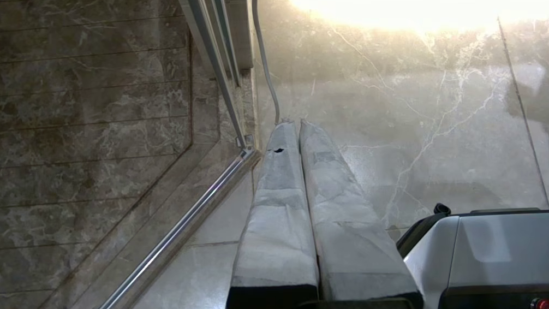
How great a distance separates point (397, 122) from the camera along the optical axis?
737 mm

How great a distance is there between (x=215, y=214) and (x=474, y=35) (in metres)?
0.674

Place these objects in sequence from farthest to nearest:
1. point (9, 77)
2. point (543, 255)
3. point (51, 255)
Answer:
point (9, 77) > point (51, 255) > point (543, 255)

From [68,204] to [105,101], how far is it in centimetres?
21.5

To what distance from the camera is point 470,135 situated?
0.735 m

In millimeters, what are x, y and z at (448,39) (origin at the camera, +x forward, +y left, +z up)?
(780, -378, 251)

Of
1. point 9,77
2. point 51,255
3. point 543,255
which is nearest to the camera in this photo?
point 543,255

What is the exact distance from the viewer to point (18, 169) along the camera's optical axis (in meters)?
0.672

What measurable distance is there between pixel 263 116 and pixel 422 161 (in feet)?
1.094

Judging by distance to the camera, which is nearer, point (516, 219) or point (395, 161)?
point (516, 219)

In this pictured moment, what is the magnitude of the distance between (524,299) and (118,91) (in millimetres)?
755

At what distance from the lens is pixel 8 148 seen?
26.86 inches

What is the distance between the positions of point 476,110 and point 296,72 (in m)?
0.381

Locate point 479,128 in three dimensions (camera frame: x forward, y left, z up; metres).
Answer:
(0.739, -0.420, 0.054)

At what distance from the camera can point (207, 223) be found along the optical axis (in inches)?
26.80

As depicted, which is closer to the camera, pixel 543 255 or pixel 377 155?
pixel 543 255

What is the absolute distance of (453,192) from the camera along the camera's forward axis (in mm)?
709

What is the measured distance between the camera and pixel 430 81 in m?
0.758

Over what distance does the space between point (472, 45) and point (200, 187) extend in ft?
2.143

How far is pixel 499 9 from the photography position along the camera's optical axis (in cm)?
79.7

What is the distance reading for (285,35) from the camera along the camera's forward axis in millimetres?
777

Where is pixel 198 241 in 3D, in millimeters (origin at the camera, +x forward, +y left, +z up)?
(672, 146, -164)

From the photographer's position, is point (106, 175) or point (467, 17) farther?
point (467, 17)
